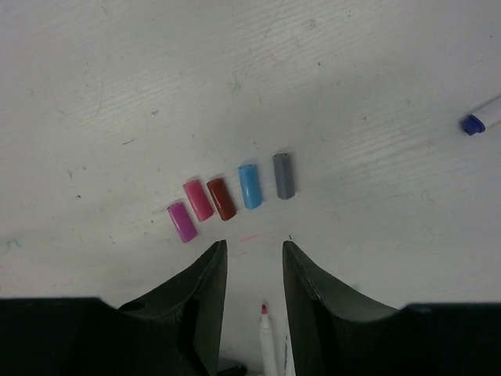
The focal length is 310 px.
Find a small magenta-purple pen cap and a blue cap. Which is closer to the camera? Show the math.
Small magenta-purple pen cap: pixel (178, 211), depth ~ 23.8 cm
Blue cap: pixel (472, 125), depth ~ 18.5 cm
Compare the depths: 18.5 < 23.8
Answer: blue cap
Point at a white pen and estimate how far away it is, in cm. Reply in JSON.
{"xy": [270, 364], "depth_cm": 28.9}
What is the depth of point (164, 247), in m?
0.26
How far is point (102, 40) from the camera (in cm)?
20.5
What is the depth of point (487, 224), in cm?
20.9
